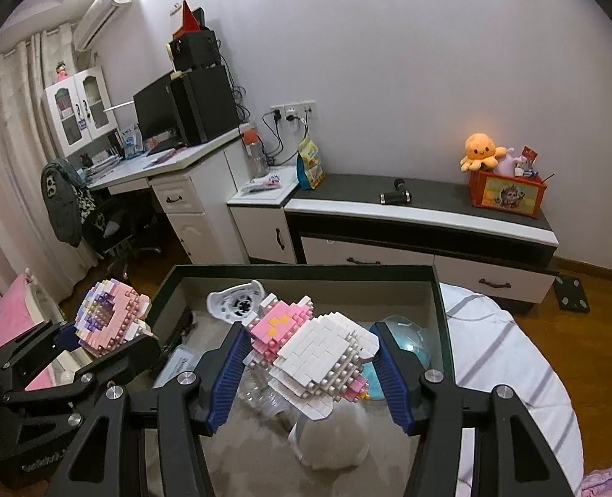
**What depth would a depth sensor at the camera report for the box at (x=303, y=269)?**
24.1 cm

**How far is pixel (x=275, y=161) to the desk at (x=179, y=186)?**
55.8 cm

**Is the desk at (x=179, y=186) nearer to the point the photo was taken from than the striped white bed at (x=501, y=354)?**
no

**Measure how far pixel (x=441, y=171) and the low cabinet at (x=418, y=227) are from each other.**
39.0 cm

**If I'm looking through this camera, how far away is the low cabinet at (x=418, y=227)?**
89.5 cm

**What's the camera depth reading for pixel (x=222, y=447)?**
15.7 cm

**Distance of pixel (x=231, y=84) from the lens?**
113.9 cm

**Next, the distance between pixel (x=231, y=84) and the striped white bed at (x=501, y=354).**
148.5 cm

